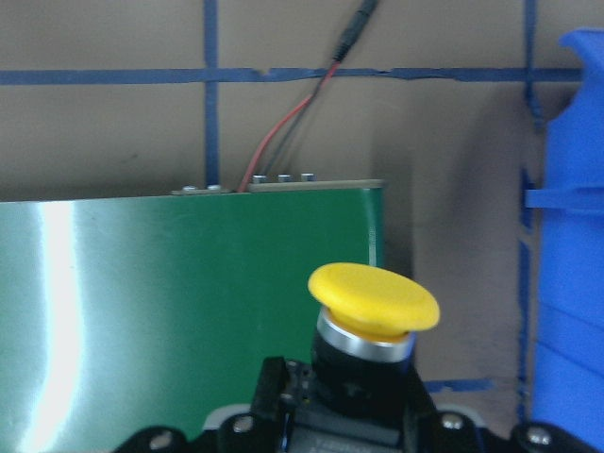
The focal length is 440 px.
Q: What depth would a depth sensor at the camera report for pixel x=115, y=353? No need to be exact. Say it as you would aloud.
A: Twenty-six centimetres.
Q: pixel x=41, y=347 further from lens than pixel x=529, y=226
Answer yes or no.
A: No.
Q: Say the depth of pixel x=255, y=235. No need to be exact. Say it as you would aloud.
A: Twenty-six centimetres.
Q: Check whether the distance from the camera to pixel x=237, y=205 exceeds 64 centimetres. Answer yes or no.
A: No.
